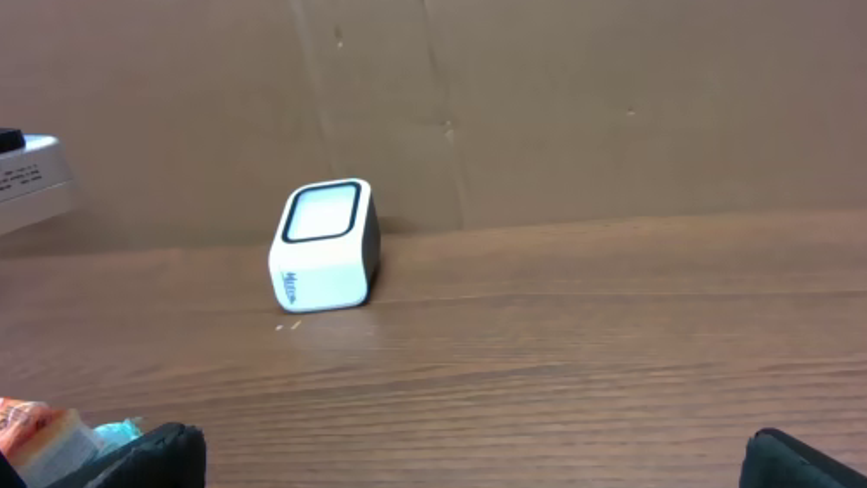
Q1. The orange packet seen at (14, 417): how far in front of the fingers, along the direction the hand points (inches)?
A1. 3.8 in

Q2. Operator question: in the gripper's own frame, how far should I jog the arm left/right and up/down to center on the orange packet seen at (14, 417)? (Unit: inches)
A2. 7.1 in left, 3.1 in down

